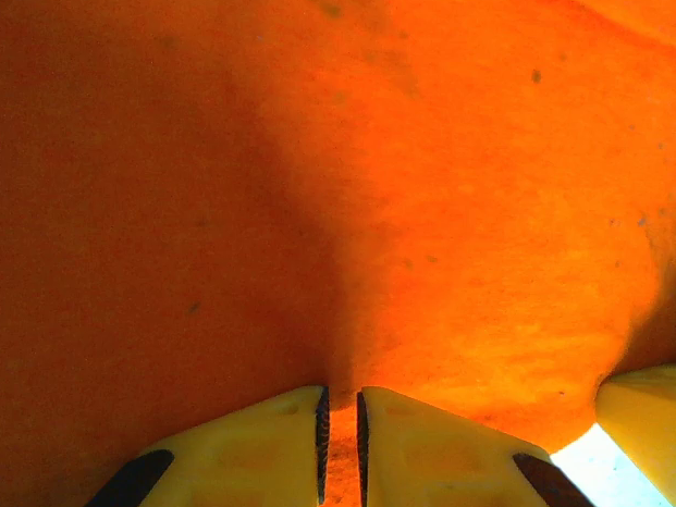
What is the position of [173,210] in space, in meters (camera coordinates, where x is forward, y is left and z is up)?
(0.066, 0.026, 0.007)

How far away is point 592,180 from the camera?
110 millimetres

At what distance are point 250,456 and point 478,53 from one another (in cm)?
8.5

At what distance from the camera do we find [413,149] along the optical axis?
8.4 centimetres

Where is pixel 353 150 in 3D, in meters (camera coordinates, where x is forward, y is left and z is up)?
(0.079, -0.003, 0.019)

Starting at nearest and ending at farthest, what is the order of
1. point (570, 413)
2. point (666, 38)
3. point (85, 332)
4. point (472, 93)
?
point (85, 332), point (472, 93), point (666, 38), point (570, 413)

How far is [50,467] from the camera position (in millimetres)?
66

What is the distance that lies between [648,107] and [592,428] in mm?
110

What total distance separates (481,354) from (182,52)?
93 millimetres

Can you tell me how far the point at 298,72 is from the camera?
0.071m

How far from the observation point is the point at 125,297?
0.066 m

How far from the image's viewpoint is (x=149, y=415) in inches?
2.82

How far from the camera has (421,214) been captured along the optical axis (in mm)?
89

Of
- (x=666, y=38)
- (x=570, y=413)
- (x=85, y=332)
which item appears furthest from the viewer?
(x=570, y=413)

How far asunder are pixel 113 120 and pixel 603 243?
12.4cm

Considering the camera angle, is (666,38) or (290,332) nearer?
(290,332)

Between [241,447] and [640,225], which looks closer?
[241,447]

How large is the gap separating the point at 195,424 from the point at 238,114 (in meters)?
0.055

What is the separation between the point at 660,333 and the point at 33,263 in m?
0.185

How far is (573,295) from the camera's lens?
0.389 feet

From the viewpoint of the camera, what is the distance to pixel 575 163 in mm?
105

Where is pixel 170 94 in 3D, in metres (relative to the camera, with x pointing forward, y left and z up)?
(0.063, 0.025, 0.024)

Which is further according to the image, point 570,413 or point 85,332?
point 570,413
